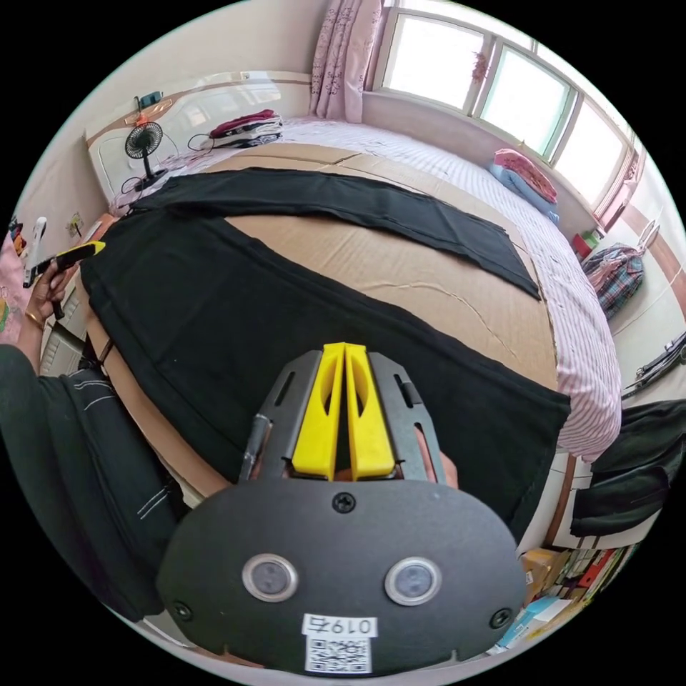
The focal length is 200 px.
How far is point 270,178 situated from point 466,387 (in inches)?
29.25

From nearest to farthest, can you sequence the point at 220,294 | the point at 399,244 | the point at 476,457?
the point at 476,457, the point at 220,294, the point at 399,244

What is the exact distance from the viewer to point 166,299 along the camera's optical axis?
25.9 centimetres

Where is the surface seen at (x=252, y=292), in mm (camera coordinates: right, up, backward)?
(-134, 83, -275)

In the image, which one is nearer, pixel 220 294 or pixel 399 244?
pixel 220 294

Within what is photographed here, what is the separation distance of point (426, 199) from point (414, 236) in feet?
0.903

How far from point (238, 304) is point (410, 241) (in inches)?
14.13

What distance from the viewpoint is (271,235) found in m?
0.341

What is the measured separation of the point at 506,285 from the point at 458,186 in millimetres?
801

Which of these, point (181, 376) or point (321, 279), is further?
point (321, 279)

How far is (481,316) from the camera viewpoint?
31.6 cm

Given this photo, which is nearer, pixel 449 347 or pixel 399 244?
pixel 449 347

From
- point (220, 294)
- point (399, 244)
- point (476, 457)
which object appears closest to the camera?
point (476, 457)

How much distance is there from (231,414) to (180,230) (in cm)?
45.2

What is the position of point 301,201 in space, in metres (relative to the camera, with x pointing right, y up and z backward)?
(-0.098, 0.348, -0.395)

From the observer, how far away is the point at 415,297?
0.312 metres

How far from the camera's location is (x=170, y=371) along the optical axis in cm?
21.5

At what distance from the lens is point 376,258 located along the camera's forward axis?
0.341m

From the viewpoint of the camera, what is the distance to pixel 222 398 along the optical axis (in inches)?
8.38

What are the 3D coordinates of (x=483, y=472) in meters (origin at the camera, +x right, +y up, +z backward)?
(0.190, -0.167, -0.200)

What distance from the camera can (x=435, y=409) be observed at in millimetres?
231

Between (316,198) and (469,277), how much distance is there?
0.399 metres

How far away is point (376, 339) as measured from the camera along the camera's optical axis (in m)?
0.259
